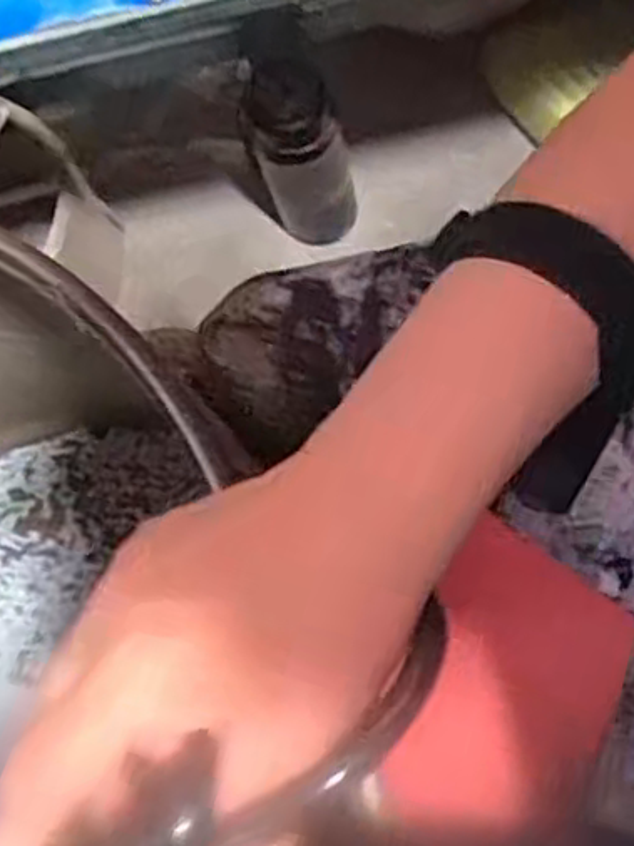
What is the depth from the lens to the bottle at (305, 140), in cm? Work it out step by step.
Edges: (266, 59), (332, 244)
Real size parallel to the image plane ≈ 18.4 cm
Apparent size = √((332 − 266)² + (244 − 59)²) = 196 px
Focal length ≈ 1020 px
Depth = focal length × real size / apparent size = 1020 × 18.4 / 196 = 95.8 cm
